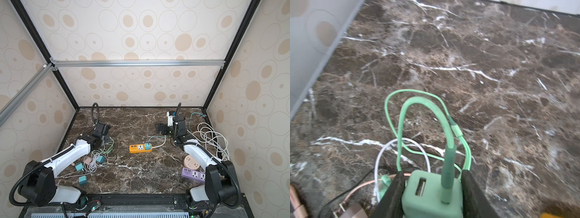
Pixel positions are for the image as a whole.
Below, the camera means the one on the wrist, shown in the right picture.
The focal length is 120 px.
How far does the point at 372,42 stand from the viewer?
29.5 centimetres

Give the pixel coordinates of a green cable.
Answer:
(424, 102)

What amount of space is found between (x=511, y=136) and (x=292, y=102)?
502 millimetres

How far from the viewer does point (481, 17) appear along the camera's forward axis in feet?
1.008

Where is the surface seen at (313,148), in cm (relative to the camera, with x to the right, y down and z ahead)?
(-23.4, 7.1, 22.6)

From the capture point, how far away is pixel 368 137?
23.0 centimetres

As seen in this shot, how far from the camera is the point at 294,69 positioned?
0.280m

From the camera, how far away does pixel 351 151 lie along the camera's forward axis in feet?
0.733

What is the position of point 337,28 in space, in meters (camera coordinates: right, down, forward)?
(-0.289, -0.223, 0.351)

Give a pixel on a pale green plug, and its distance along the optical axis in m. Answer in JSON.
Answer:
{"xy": [432, 195], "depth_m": 0.076}

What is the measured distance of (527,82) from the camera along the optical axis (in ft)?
0.833

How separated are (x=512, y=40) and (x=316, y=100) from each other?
45.4cm

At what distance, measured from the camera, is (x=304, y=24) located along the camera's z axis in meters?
0.278

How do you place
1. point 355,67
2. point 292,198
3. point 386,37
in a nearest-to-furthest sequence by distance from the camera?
point 292,198
point 355,67
point 386,37

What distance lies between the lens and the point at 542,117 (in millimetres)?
233

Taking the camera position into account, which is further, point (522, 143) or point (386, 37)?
point (386, 37)

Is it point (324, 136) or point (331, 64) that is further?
point (331, 64)

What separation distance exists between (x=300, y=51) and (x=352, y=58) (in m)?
0.127

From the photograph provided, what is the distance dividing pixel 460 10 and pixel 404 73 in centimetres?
21.6
